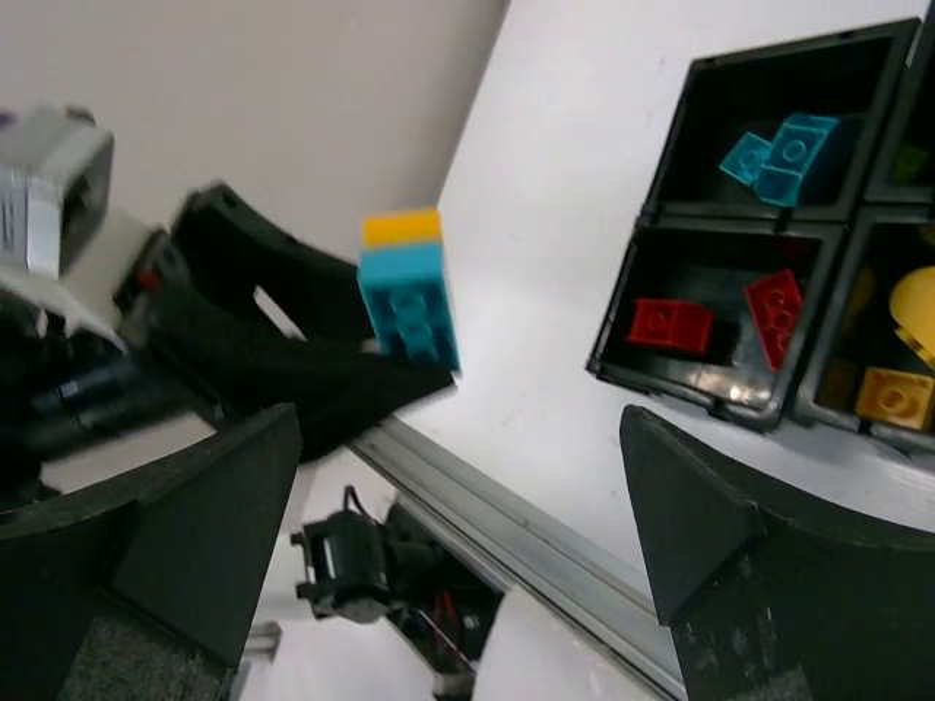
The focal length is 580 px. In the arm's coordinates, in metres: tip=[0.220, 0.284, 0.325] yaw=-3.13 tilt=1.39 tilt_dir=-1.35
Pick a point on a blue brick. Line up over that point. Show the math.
Blue brick: at (401, 278)
Spot straight below the gripper: (864, 524)
Error right in the picture ~ -0.043 m
Error up in the picture ~ 0.065 m
Picture right, in the arm's axes = (cos(yaw), sin(yaw)) = (cos(-3.13), sin(-3.13)) = (-1.000, -0.012)
Picture up, in the arm's axes = (-sin(yaw), cos(yaw)) = (0.012, -1.000)
Move = error right * picture right + error up * picture up = -0.043 * (-1.000, -0.012) + 0.065 * (0.012, -1.000) = (0.044, -0.064) m
Target = tip + move = (0.220, 0.284) + (0.044, -0.064) = (0.264, 0.220) m
Distance to move = sqrt(0.044**2 + (-0.064)**2) = 0.078 m
Lined up before the move (within 0.02 m)? 0.078 >= 0.02, so no
